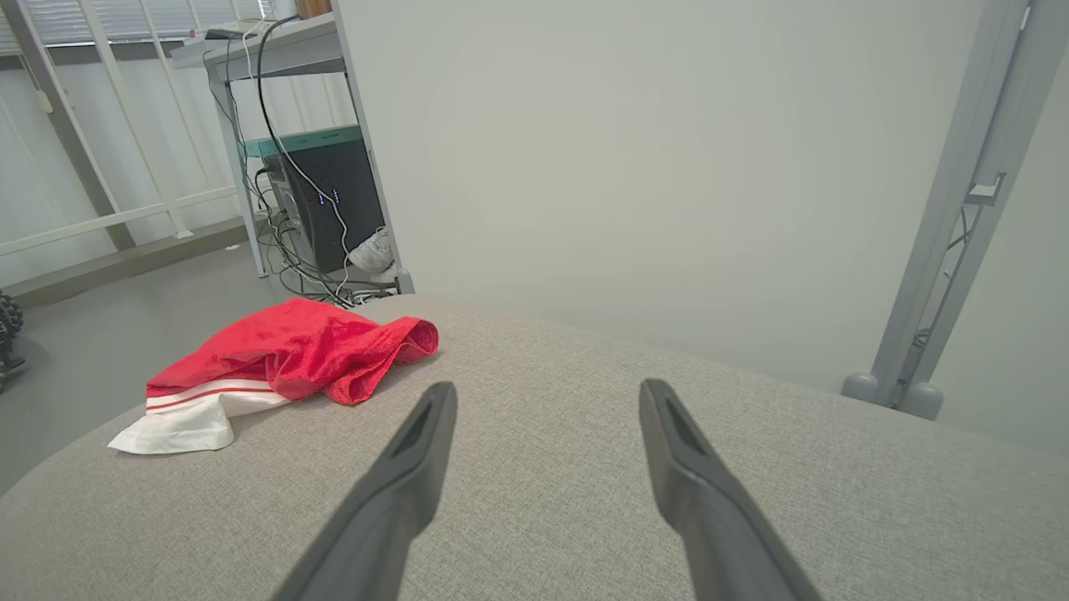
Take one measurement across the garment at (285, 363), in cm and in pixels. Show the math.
Actual size: about 26.8 cm
Edge pixels: (146, 409), (422, 319)
Size in pixels = sqrt((422 - 146)^2 + (409 - 319)^2) = 290 px
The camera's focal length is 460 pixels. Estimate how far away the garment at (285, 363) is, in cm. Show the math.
Distance = focal length * actual size / size in pixels = 460 * 26.8 / 290 = 42.5 cm
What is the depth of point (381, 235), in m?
1.61
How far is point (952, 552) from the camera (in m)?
0.24
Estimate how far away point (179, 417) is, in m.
0.36
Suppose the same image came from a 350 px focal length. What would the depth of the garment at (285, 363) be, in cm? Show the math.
Distance = focal length * actual size / size in pixels = 350 * 26.8 / 290 = 32.3 cm
